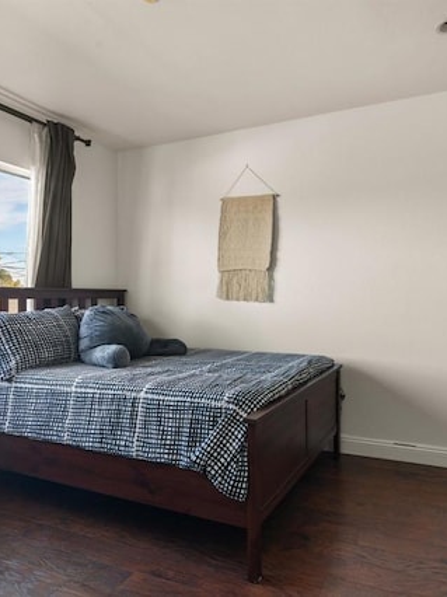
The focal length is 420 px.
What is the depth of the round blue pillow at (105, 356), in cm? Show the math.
Edges: (80, 356), (130, 356)
True span ≈ 28.8 cm
Span in the image = 130 − 80 = 50 px
Depth = focal length × true span / span in the image = 420 × 28.8 / 50 = 241.9 cm
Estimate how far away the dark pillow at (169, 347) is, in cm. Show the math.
Edges: (147, 348), (188, 348)
True span ≈ 28.2 cm
Span in the image = 188 − 147 = 41 px
Depth = focal length × true span / span in the image = 420 × 28.2 / 41 = 288.9 cm
